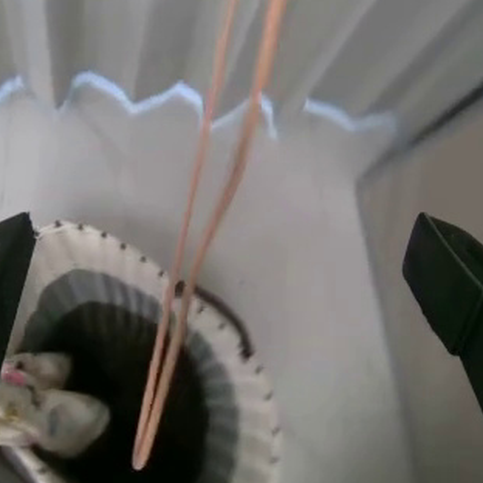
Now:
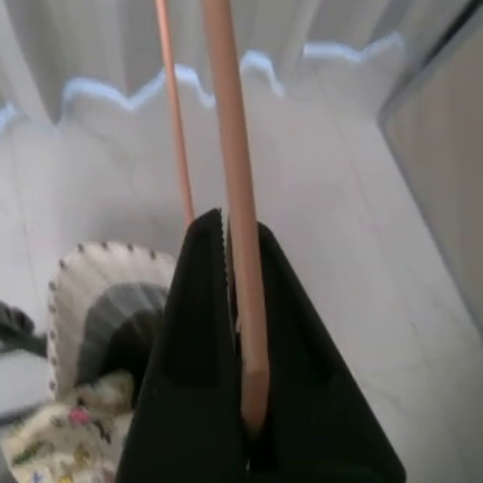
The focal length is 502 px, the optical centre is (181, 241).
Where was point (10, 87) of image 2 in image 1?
[25, 62]
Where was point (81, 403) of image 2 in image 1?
[20, 366]
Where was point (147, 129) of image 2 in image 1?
[143, 136]
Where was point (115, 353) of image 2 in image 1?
[60, 335]
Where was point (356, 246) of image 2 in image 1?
[308, 294]
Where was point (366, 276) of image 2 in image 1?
[310, 324]
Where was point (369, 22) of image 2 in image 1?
[368, 95]
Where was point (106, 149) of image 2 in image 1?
[99, 144]
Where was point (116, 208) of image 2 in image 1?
[95, 201]
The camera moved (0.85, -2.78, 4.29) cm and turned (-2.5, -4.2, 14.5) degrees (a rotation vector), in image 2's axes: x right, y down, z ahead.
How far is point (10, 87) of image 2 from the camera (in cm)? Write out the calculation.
Same point in image 1: (25, 62)
Lens distortion: small
With the camera's turn undone = (25, 62) rotated by (2.5, 4.2, -14.5) degrees = (20, 82)
Shift in x = 20 - 10 = 10 px
Pixels from centre = 20 - 181 = -161 px
Depth = (focal length * move right - pixels from centre * move ahead) / shift = (502 * 0.85 - (-161) * 4.29) / 10 = (426.7 - (-690.69)) / 10 = 1117.39 / 10 = 111.7 cm
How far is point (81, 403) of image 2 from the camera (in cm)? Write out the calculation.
Same point in image 1: (20, 366)
Lens distortion: small
With the camera's turn undone = (20, 366) rotated by (2.5, 4.2, -14.5) degrees = (93, 372)
Shift in y = 372 - 403 = -31 px
Pixels from centre = 372 - 241 = 131 px
Depth = (focal length * move down - pixels from centre * move ahead) / shift = (502 * (-2.78) - 131 * 4.29) / (-31) = (-1395.56 - 561.99) / (-31) = -1957.55 / (-31) = 63.1 cm
